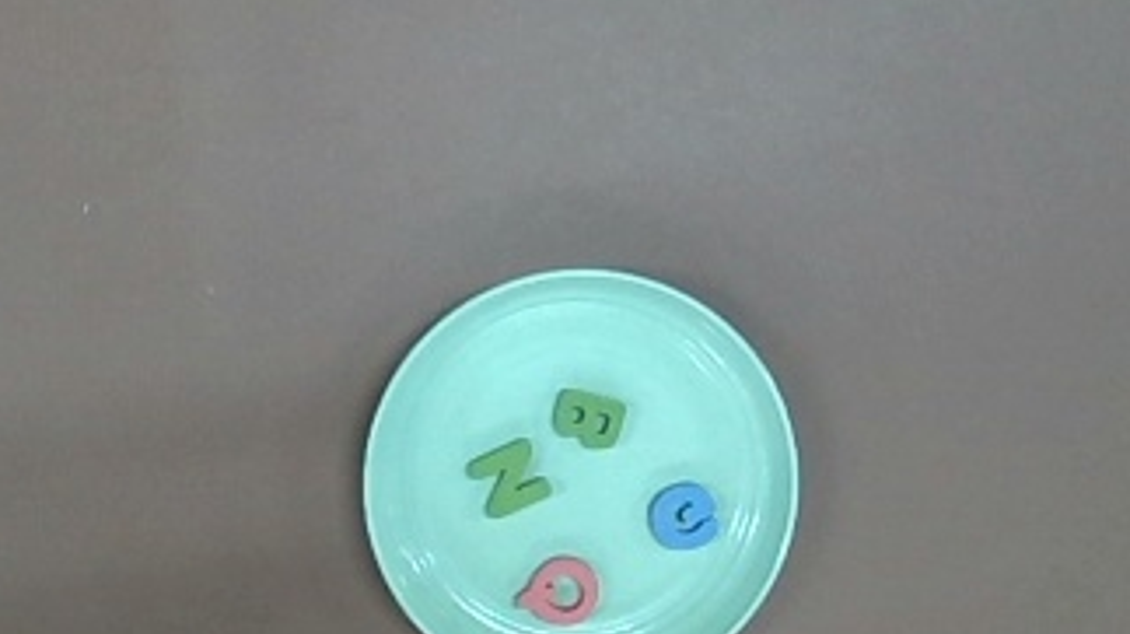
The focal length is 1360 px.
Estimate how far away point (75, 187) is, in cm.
63.4
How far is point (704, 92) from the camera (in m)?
0.628
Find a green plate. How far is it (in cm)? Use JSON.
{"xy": [585, 450], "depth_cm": 63.8}
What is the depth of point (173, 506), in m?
0.645
